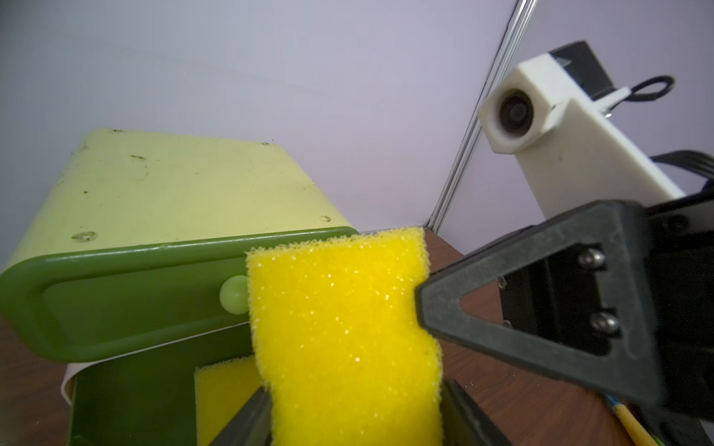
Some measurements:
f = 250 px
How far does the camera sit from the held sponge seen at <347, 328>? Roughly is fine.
About 8 centimetres.
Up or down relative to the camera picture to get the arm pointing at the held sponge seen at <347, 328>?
Up, in its own frame.
